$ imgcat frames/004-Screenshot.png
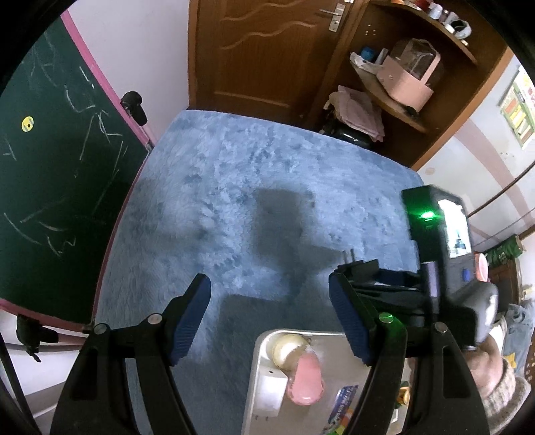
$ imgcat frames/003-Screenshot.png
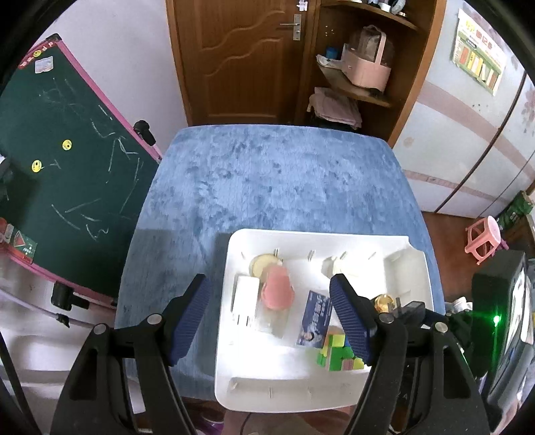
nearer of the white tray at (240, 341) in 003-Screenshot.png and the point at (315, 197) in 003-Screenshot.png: white tray at (240, 341) in 003-Screenshot.png
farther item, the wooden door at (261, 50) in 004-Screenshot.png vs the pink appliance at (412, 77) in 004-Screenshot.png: wooden door
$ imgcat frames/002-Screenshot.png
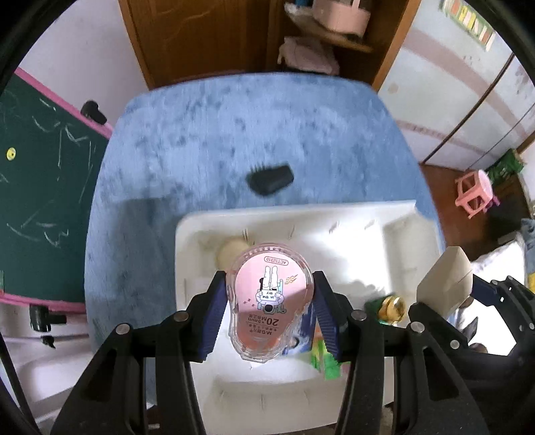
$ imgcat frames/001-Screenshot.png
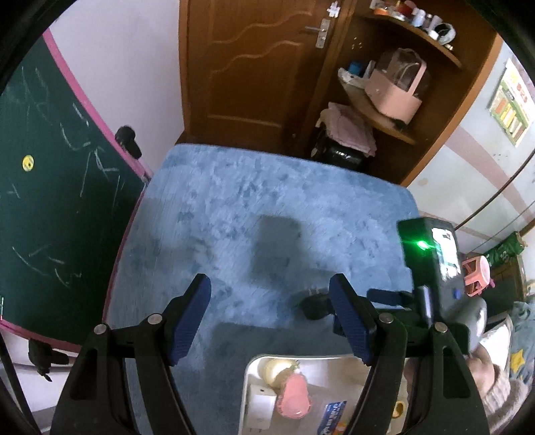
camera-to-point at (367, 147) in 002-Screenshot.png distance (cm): 33.8
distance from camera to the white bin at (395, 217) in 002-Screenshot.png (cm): 25.0
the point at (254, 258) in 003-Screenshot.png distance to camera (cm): 34.0
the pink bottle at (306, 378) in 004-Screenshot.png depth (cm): 18.5
